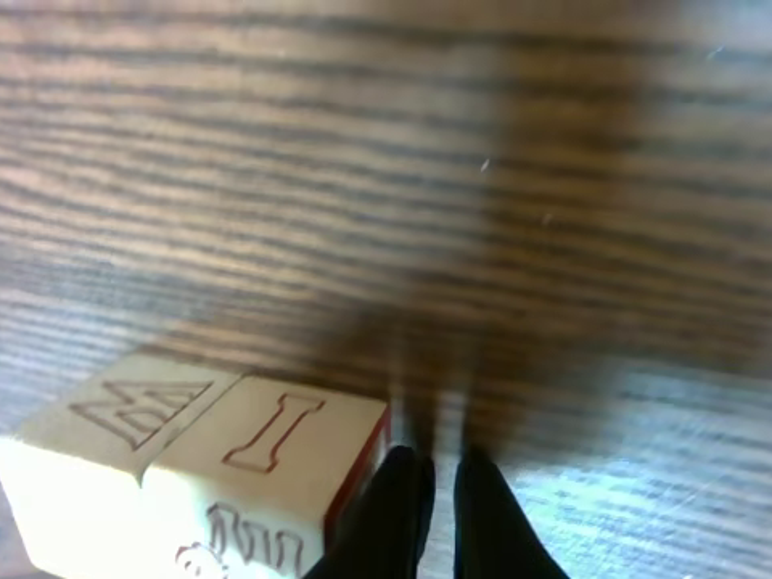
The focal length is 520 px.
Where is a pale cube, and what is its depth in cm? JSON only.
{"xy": [184, 468], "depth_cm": 8.0}
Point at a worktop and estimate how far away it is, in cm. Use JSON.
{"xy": [681, 193], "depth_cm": 7.1}
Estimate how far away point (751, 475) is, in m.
0.08
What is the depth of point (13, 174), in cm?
10.3
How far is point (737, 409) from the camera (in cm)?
8.1
